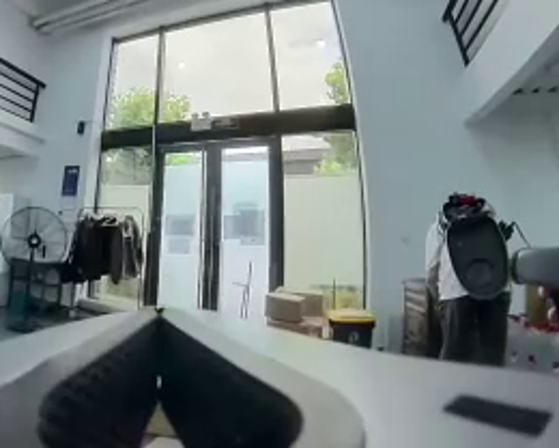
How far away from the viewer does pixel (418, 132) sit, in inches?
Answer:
145.4 inches.
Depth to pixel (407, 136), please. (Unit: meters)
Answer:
3.705 meters.
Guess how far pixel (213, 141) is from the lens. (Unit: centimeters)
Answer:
408.8 centimeters.
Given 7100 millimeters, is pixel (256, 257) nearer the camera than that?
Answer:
Yep.
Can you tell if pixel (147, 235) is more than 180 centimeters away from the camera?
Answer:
Yep.
